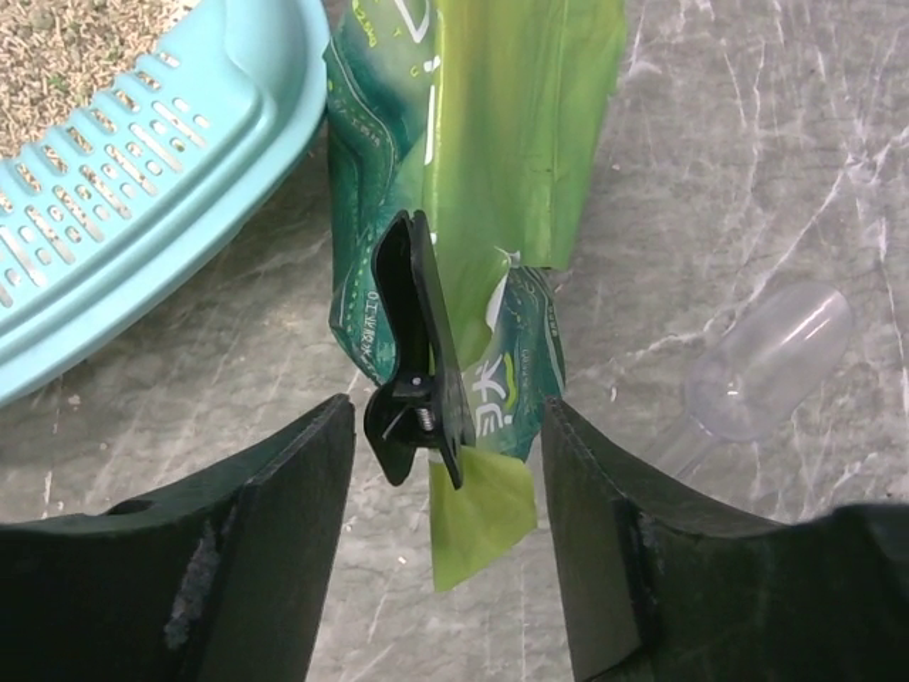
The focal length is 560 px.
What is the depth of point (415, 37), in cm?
18.4
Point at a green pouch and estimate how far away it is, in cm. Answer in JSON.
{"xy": [469, 103], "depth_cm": 16.6}
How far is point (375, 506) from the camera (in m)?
0.341
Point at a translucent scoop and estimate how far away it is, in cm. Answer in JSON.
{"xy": [746, 384], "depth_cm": 37.9}
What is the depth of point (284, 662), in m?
0.096
